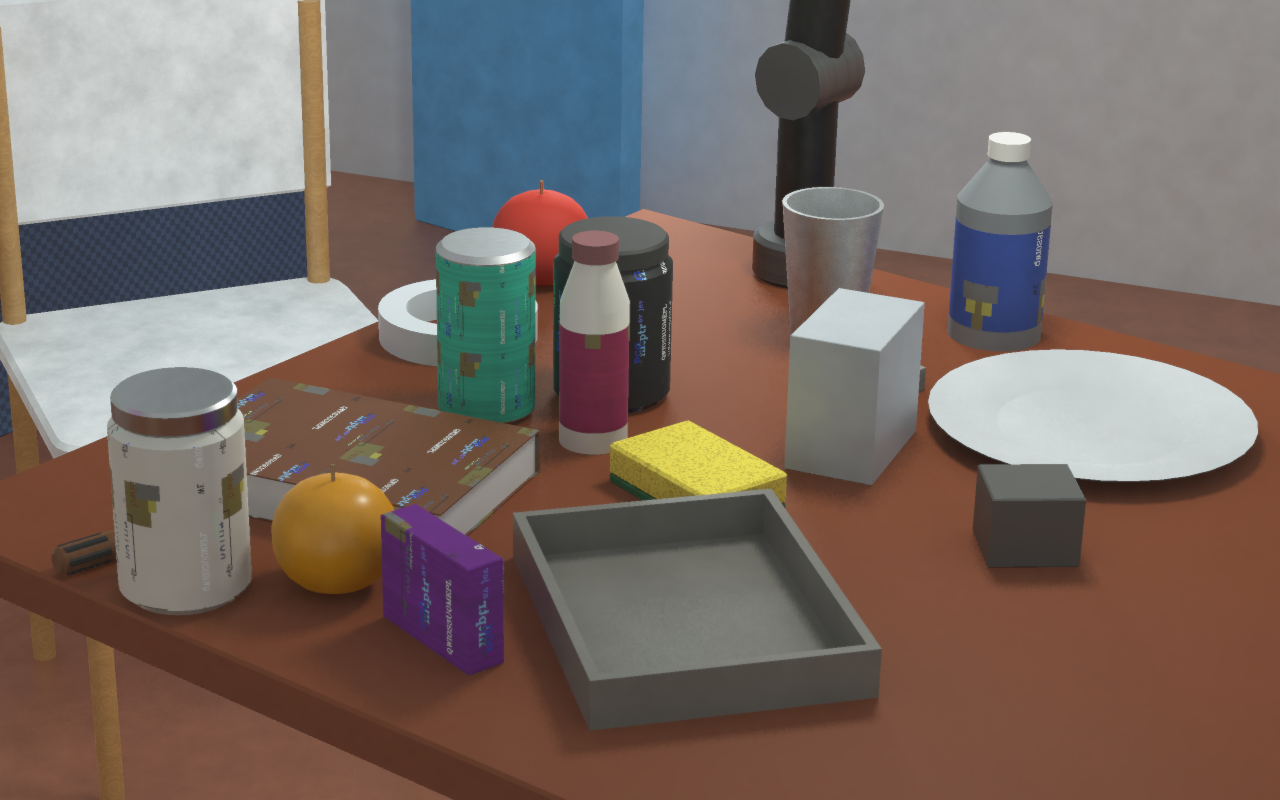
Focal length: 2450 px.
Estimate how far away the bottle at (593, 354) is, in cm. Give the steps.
True size: about 14.7 cm
Edge pixels: (592, 453), (596, 231)
Apparent size = sqrt((596 - 592)^2 + (453 - 231)^2) = 222 px
Depth = focal length * true size / apparent size = 2450 * 14.7 / 222 = 162.2 cm
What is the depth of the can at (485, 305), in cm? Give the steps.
True size: about 12.7 cm
Edge pixels: (485, 228), (485, 419)
Apparent size = 419 - 228 = 191 px
Depth = focal length * true size / apparent size = 2450 * 12.7 / 191 = 162.9 cm
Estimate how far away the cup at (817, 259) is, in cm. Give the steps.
True size: about 6.3 cm
Edge pixels: (786, 262), (874, 256)
Apparent size = sqrt((874 - 786)^2 + (262 - 256)^2) = 88 px
Depth = focal length * true size / apparent size = 2450 * 6.3 / 88 = 175.4 cm
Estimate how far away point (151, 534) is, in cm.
137.6
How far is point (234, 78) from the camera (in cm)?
295.2
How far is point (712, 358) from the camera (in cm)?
176.8
